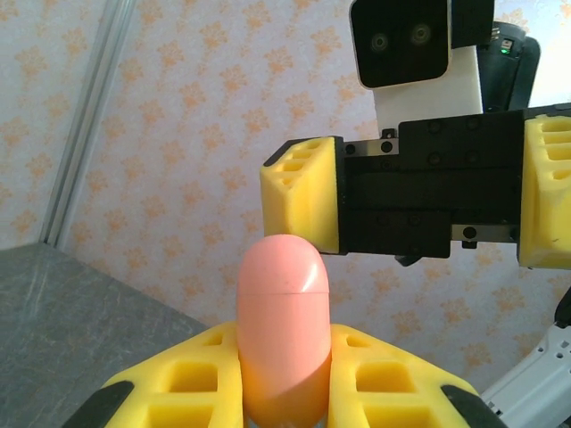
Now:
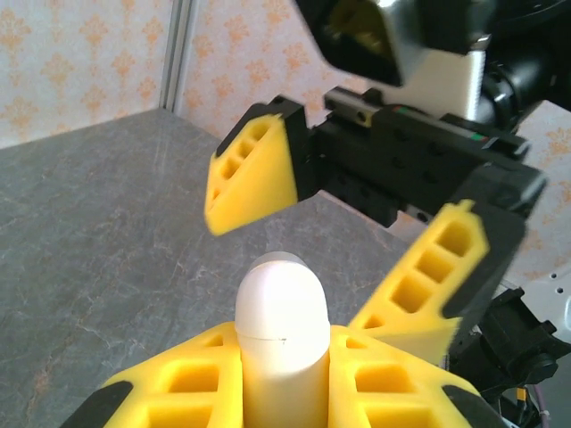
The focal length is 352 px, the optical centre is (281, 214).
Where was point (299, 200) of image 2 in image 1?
moved
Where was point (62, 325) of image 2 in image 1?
out of view
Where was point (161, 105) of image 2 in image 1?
[41, 240]
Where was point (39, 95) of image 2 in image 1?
out of view
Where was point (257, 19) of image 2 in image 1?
[154, 159]
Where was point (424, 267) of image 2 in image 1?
moved
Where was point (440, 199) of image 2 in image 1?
moved
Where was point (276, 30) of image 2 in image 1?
[172, 169]
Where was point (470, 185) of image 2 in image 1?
moved
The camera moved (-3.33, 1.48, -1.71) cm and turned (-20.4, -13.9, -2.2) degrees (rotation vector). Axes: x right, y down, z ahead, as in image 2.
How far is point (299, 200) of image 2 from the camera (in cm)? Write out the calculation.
Match in image 1: it moved, so can't triangulate
Estimated depth ~ 21.1 cm
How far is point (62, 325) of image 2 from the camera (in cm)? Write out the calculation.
Match in image 1: out of view, so can't triangulate
Estimated depth ~ 35.8 cm
